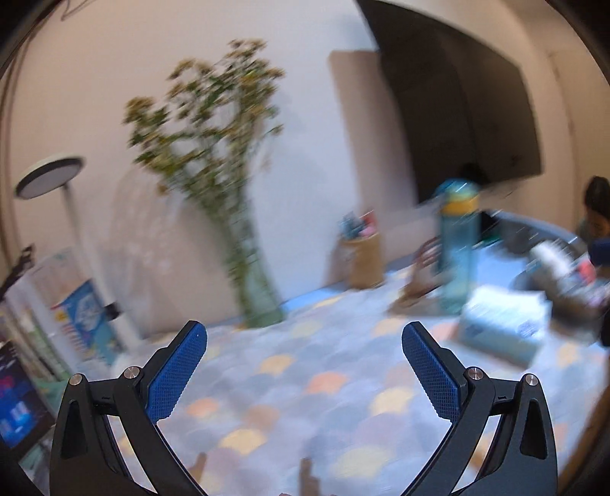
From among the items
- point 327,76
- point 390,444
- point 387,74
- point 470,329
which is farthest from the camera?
point 327,76

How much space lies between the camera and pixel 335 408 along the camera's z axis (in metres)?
0.25

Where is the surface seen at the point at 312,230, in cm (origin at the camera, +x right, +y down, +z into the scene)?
(2.2, -5.5, 51.4)

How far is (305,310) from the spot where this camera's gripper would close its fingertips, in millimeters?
356

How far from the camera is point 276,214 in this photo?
48.4cm

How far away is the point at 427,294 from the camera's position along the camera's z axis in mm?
410

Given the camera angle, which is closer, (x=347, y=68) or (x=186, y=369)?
(x=186, y=369)

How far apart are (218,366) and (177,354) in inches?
13.26

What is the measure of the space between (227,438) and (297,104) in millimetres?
594

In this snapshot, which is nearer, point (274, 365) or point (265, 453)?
point (265, 453)

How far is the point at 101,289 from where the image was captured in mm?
358

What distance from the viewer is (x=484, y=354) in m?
0.24

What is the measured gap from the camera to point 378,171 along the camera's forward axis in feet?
1.68

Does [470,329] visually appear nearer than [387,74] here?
Yes

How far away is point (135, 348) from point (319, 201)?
0.54 m

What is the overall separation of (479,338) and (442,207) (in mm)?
198

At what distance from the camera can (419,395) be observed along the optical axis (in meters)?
0.23

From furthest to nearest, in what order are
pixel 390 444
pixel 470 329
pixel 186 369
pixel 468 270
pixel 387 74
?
1. pixel 387 74
2. pixel 468 270
3. pixel 470 329
4. pixel 390 444
5. pixel 186 369

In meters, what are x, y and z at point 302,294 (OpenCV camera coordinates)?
(-0.001, 0.092, 0.551)

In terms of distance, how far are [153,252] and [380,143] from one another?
1.881 feet

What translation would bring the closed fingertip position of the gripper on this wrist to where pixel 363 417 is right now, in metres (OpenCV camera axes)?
(0.073, 0.159, 0.096)

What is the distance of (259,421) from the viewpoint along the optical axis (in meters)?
0.25

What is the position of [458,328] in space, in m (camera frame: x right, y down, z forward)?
(0.252, 0.118, 0.306)

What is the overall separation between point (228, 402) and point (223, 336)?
176mm

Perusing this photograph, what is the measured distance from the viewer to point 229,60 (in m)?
0.29

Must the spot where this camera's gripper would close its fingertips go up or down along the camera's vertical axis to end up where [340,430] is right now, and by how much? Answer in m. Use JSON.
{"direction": "down", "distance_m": 0.170}

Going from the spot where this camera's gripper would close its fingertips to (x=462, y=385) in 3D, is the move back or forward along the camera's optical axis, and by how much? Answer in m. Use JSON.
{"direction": "back", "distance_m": 0.075}
